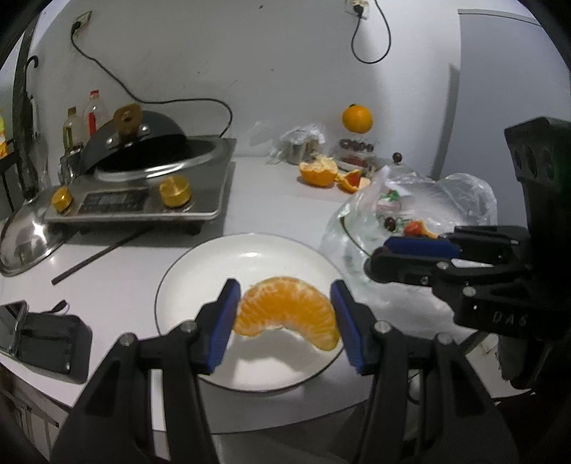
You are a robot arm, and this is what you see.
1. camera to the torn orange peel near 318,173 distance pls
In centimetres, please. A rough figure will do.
47 centimetres from the camera.
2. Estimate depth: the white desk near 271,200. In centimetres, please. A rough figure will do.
Approximately 43 centimetres.
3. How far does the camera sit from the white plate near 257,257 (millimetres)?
Somewhere near 257 millimetres.
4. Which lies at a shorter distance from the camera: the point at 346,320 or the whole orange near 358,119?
The point at 346,320 sits closer.
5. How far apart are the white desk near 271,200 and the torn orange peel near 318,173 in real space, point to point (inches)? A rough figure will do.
Approximately 5 inches.
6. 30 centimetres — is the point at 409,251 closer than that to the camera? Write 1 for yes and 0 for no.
1
